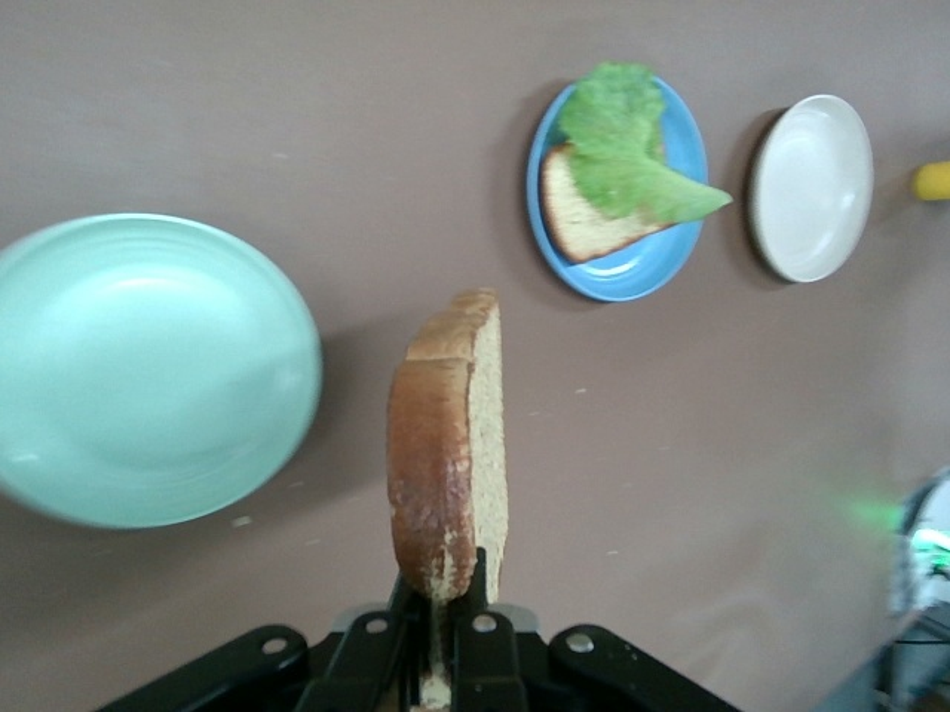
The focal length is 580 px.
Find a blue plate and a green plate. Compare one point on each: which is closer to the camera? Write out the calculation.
Blue plate: pixel (631, 273), depth ≈ 54.2 cm
Green plate: pixel (159, 347), depth ≈ 37.4 cm
Depths: 37.4 < 54.2
Closer: green plate
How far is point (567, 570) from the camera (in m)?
0.59
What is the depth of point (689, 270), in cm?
59.2
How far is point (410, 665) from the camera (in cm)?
12.5
